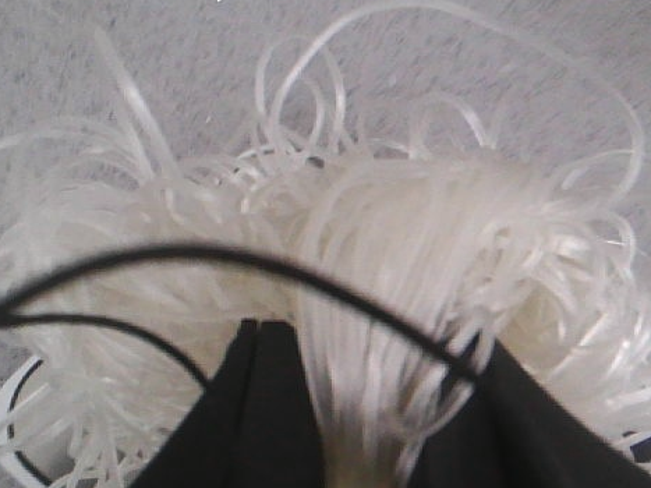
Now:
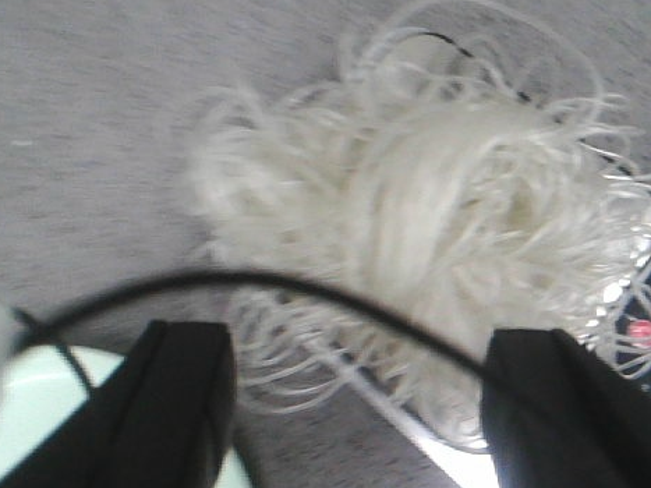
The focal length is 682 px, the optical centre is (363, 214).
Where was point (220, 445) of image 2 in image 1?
on the gripper
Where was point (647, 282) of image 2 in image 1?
hidden
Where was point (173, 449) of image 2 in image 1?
on the gripper
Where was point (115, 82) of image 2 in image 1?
out of view
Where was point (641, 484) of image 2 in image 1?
on the gripper
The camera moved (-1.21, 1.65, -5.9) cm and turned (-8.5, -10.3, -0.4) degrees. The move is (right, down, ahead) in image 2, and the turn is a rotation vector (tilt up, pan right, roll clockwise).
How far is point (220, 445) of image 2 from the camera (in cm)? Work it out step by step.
Match in image 1: it moves with the camera, so can't triangulate
Estimated depth ~ 9.6 cm
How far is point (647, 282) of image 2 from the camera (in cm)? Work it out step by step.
Match in image 1: hidden, so can't triangulate
Estimated depth ~ 29.1 cm
